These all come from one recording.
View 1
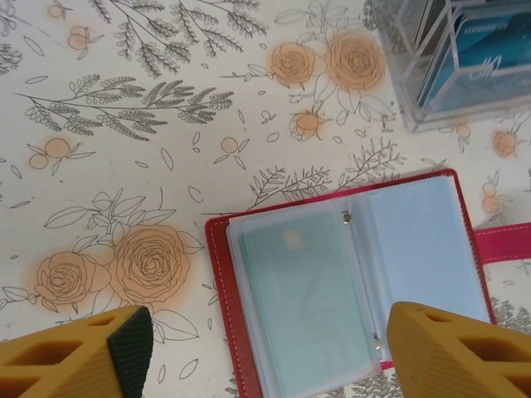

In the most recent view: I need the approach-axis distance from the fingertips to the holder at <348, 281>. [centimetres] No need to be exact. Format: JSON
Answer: {"answer_cm": 7}
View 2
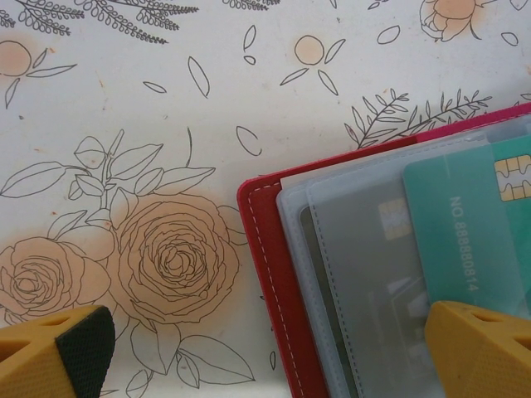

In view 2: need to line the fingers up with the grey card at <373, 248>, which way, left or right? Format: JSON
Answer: {"answer": "right"}
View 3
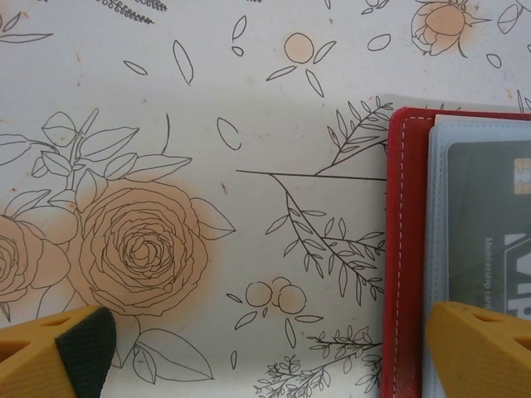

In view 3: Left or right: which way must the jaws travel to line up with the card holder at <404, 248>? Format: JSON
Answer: {"answer": "right"}
